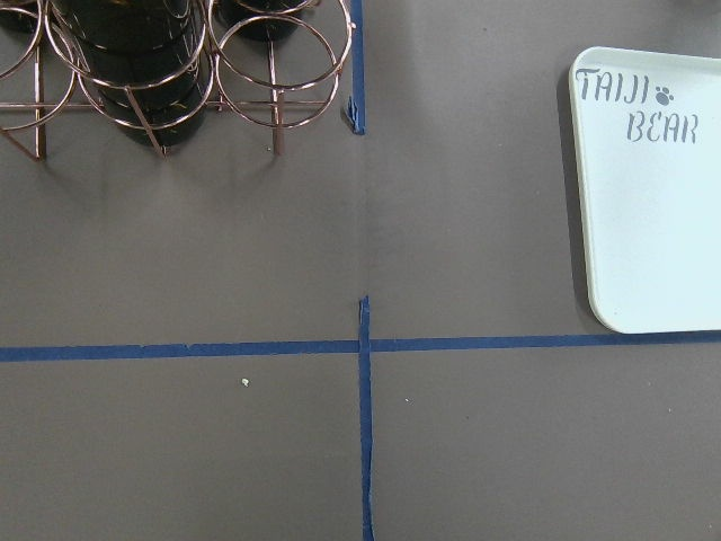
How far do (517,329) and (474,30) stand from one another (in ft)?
0.885

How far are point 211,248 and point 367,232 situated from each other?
12.4cm

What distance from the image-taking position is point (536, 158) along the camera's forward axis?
46.9cm

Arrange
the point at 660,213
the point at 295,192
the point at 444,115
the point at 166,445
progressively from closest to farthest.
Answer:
1. the point at 166,445
2. the point at 295,192
3. the point at 444,115
4. the point at 660,213

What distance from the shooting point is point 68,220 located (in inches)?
15.08

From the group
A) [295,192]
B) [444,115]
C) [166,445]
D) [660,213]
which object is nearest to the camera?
[166,445]

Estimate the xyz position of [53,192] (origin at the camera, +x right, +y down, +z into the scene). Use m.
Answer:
(-0.225, -0.060, 0.383)

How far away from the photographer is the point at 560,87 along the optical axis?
484 millimetres

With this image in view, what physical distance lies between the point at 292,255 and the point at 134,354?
0.136 m

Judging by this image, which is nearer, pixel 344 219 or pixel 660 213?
pixel 344 219

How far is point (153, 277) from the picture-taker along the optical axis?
390 millimetres

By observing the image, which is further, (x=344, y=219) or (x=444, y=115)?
(x=444, y=115)

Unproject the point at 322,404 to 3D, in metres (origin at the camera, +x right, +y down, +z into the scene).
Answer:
(-0.030, 0.100, 0.404)

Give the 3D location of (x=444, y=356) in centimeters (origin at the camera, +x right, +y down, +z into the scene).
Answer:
(6.8, 6.8, 42.9)

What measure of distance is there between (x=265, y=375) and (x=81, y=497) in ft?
0.487

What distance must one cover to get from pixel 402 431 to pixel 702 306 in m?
0.306

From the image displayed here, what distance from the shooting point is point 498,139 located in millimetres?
464

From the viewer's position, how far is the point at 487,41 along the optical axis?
1.555ft

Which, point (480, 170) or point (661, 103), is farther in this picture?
point (661, 103)

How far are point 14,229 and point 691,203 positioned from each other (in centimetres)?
57.7

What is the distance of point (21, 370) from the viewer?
0.365 m

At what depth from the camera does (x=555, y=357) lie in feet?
1.472

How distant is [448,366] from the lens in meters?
0.428
